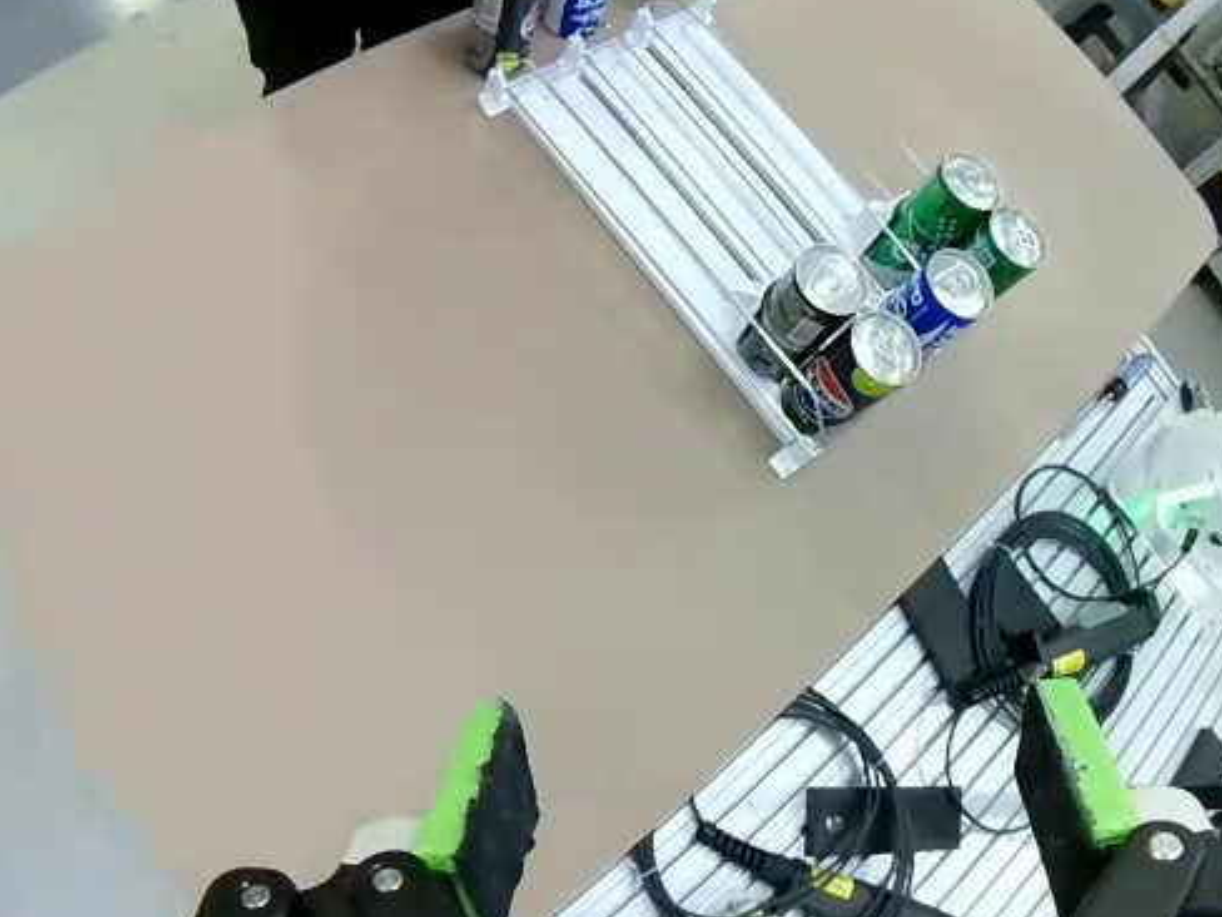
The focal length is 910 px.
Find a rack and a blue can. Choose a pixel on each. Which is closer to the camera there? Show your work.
Rack: pixel (707, 184), depth ≈ 70.5 cm
Blue can: pixel (947, 296), depth ≈ 57.6 cm
Comparison: 57.6 < 70.5
Closer to the camera: blue can
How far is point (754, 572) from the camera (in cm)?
62.8
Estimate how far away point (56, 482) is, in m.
0.482
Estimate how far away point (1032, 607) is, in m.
0.863
